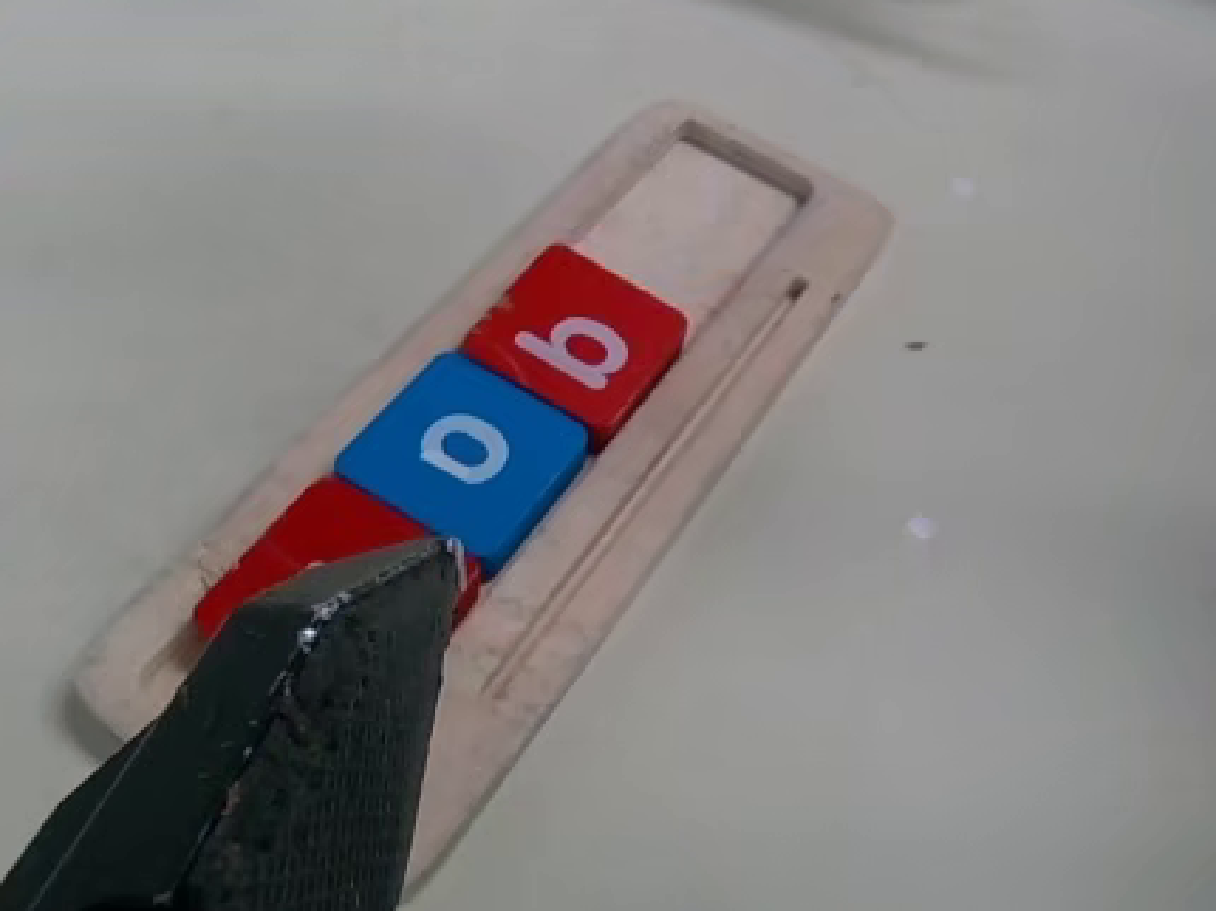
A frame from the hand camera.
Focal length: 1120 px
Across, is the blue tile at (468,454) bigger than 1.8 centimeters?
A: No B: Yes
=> B: Yes
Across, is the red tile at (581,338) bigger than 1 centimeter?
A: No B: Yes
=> B: Yes
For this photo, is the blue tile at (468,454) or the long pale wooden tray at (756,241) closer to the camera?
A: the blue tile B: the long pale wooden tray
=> A: the blue tile
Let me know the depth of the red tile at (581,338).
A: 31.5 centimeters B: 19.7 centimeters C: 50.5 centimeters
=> B: 19.7 centimeters
